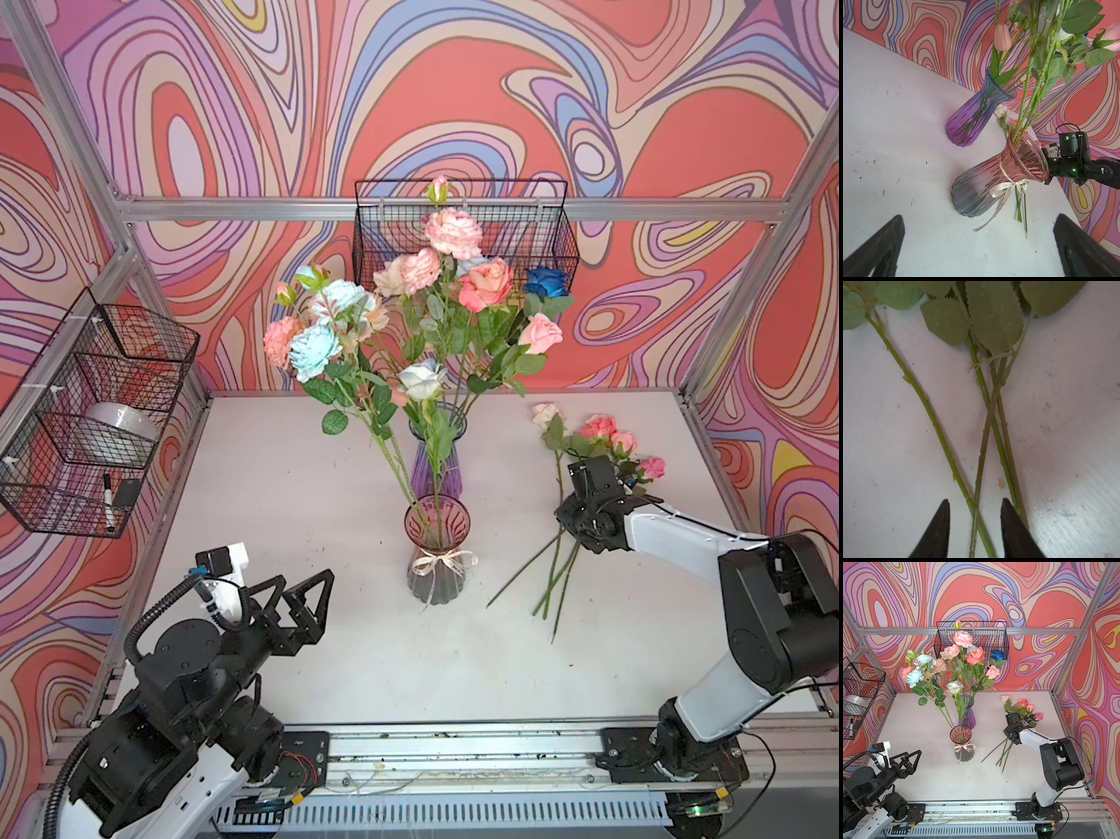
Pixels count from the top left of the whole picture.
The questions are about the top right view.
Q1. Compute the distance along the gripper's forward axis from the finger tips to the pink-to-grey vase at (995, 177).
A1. 17 cm

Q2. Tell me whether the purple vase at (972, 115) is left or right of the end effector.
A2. left

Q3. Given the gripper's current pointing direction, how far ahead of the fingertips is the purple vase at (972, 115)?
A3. 34 cm

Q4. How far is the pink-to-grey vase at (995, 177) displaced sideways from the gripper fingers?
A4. 3 cm to the right

